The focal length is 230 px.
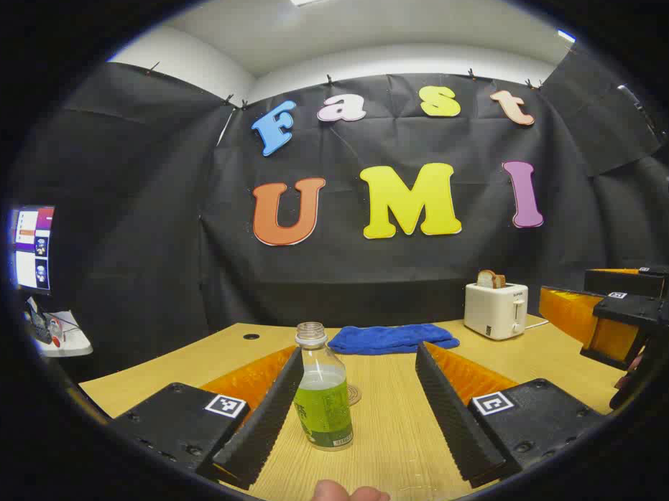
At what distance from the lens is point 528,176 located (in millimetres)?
624

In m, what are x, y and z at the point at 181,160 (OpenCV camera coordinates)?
(-0.712, -0.465, 0.800)

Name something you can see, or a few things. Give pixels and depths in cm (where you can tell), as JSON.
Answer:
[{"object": "wooden table", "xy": [394, 423], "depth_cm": 22.5}, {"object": "clear plastic water bottle", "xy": [324, 394]}]

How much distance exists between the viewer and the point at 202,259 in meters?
0.839

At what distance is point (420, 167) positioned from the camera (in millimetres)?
747

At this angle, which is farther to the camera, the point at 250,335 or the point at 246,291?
the point at 246,291

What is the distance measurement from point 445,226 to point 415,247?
0.454 feet

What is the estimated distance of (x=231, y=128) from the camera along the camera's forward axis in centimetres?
100.3

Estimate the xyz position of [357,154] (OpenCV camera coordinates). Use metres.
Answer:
(0.080, -0.418, 0.806)

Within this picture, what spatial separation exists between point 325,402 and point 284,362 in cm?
9.8

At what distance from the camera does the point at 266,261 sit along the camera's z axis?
31.41 inches

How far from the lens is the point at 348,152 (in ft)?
2.687

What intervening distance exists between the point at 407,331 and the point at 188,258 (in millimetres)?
864

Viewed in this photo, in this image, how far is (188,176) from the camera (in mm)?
837

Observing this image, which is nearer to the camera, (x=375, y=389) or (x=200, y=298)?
(x=375, y=389)

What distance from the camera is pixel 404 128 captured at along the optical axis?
0.775m

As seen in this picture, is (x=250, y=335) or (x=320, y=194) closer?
(x=250, y=335)

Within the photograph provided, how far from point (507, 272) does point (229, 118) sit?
1626 mm
